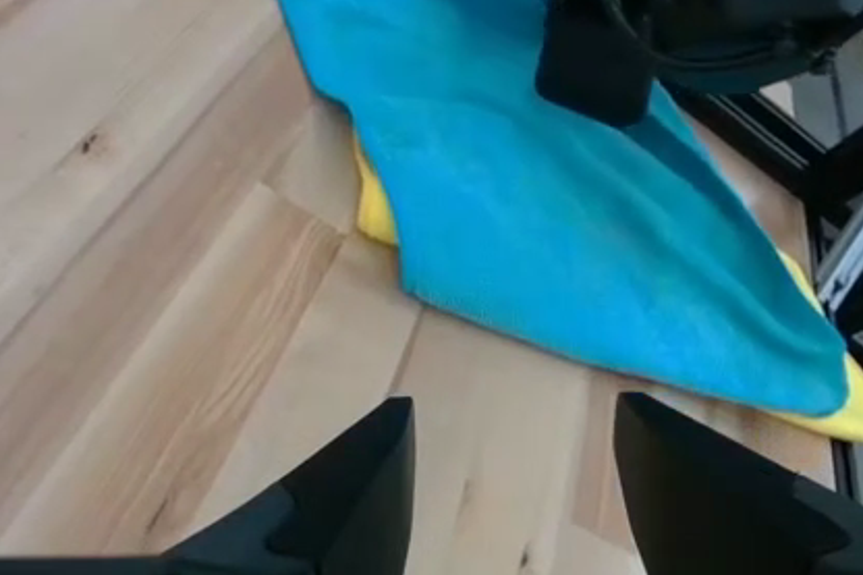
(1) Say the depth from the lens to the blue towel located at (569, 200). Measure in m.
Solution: 0.366 metres
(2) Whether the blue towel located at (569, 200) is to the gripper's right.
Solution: yes
